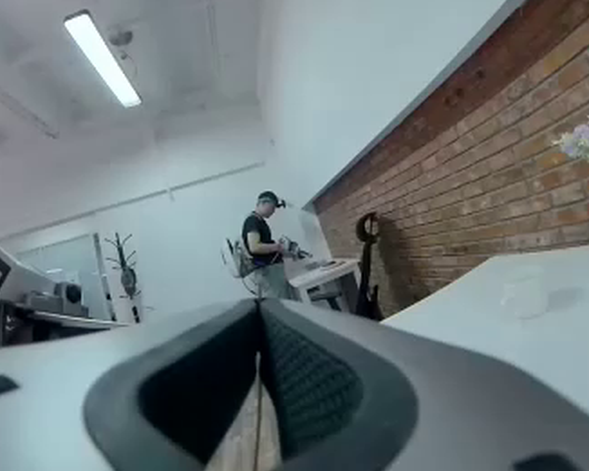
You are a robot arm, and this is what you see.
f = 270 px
Operator: Which one is deeper in the image, the point at (x=309, y=130) or the point at (x=463, y=186)?
Robot: The point at (x=309, y=130).
Operator: The point at (x=76, y=36) is how far from the camera? A rough figure will do.
Robot: 125 centimeters.
Operator: Estimate the camera's range to the point at (x=483, y=226). A rough figure will do.
Robot: 105 centimeters.
